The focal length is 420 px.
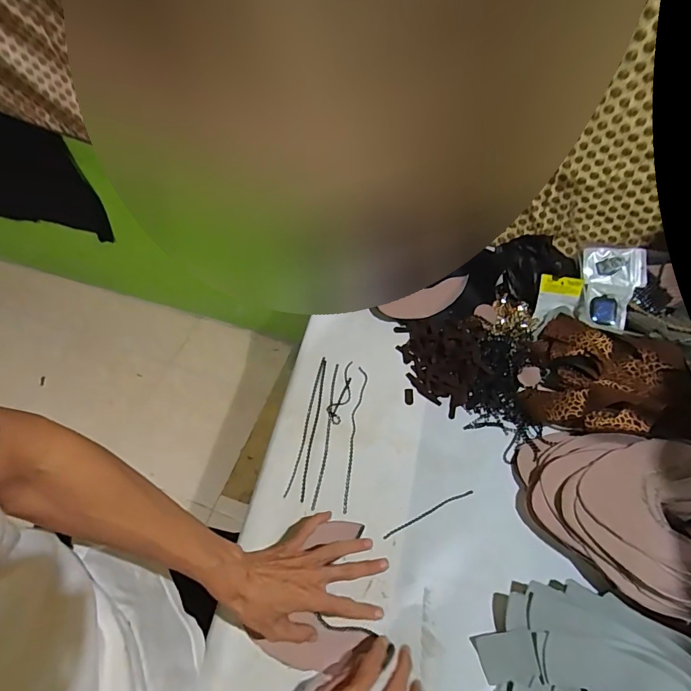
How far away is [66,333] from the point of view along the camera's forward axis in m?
1.74

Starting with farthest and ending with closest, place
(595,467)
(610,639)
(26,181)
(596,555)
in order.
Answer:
(26,181), (595,467), (596,555), (610,639)

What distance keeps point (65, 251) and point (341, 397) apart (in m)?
1.54

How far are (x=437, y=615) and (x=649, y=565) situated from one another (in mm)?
262

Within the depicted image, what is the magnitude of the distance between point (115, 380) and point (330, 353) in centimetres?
124.4

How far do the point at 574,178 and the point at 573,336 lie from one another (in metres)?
0.32

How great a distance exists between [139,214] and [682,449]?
1.53m

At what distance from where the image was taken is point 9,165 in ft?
4.57

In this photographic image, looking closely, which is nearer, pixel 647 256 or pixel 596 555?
pixel 596 555

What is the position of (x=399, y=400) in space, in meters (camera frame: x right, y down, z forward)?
(0.087, 0.088, 0.673)

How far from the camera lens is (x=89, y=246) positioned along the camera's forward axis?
1.56 m

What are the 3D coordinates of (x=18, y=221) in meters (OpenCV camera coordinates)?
(-1.267, -0.479, 1.616)

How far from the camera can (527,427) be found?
0.65m

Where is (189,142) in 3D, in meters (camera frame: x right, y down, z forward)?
(-0.447, -0.580, 1.191)

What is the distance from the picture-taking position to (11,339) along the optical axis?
172.6cm

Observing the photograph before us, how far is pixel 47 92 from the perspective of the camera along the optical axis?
3.154 ft

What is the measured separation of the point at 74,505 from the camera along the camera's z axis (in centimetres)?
33.3

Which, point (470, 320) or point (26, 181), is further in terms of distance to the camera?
point (26, 181)

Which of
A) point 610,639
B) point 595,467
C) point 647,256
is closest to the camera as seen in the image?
point 610,639

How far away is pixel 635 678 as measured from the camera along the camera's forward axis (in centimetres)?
43.8

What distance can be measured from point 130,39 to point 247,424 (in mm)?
1111

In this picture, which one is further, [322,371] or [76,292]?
[76,292]

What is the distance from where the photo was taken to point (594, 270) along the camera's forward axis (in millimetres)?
743
